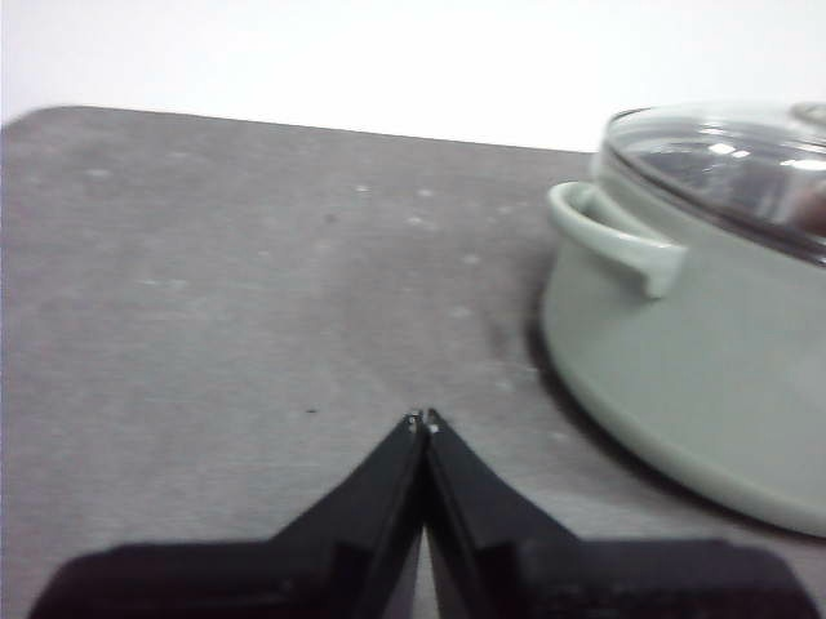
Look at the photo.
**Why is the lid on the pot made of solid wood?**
It isn't; the lid is see-through.

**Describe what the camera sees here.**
A pale green pot with a side handle and a clear lid sits on the right of a speckled grey surface, partly cut off by the edge of the photo. Two dark gripper fingers reach in from the bottom, and the background beyond the surface is plain bright white. The rest of the surface is mostly empty.

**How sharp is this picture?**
It is rather soft and grainy, with the gripper fingers looking blurry.

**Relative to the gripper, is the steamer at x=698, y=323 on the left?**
no

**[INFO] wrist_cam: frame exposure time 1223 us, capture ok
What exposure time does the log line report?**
The log line reports an exposure time of 1223 us.

